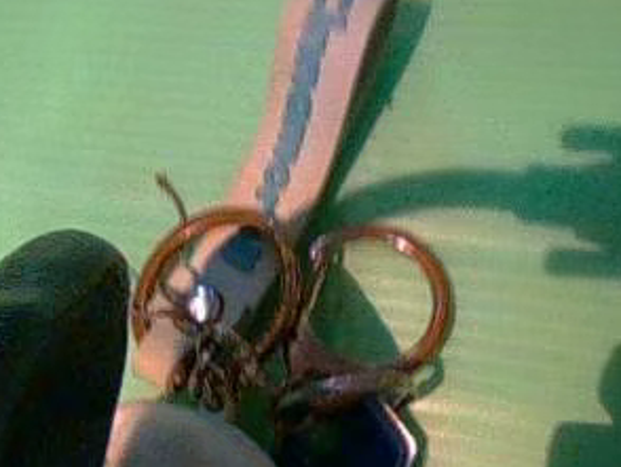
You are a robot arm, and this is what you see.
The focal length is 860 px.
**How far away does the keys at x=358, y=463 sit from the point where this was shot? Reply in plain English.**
Its depth is about 11.3 cm.

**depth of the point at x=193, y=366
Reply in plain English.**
Roughly 11.6 cm.

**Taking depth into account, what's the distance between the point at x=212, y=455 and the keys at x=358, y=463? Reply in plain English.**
About 2.1 cm.

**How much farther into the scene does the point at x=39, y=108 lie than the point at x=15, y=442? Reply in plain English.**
7.5 cm more distance.

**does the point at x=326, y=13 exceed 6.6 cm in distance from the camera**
Yes

